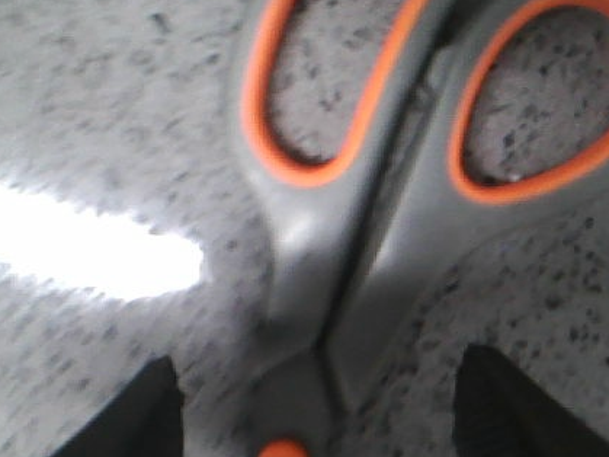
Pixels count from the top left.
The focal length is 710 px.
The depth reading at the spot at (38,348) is 0.147 m.
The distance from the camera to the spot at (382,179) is 0.130 m.
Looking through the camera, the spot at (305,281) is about 0.133 m away.
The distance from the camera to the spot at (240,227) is 0.143 m.
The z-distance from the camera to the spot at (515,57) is 0.135 m.
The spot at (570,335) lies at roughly 0.142 m from the camera.
